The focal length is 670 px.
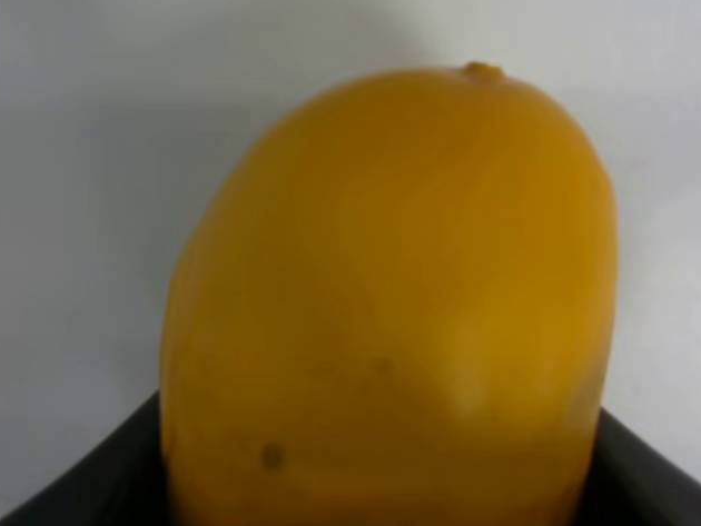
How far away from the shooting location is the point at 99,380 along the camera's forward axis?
0.572ft

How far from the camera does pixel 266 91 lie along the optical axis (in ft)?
0.50

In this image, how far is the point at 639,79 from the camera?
0.14 metres

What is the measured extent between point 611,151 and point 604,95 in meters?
0.01

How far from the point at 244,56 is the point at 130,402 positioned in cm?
9.2

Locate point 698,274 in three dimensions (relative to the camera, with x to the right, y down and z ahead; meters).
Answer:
(0.076, 0.002, 0.149)

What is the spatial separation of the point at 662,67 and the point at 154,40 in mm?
109

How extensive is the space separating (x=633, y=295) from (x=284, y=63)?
0.09m

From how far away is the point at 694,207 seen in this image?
5.73 inches

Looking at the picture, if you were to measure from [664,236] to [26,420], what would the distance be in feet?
0.54

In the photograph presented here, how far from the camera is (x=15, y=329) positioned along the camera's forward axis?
173 mm

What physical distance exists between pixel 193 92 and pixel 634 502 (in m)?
0.12

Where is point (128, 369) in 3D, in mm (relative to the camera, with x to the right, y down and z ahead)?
(-57, 28, 173)

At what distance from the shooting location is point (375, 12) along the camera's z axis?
0.14 metres

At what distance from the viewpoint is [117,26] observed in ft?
0.49

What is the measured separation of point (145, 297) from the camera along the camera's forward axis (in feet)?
0.55

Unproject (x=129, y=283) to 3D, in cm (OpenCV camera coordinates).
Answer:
(-5.5, 0.5, 16.8)

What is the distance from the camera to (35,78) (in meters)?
0.16
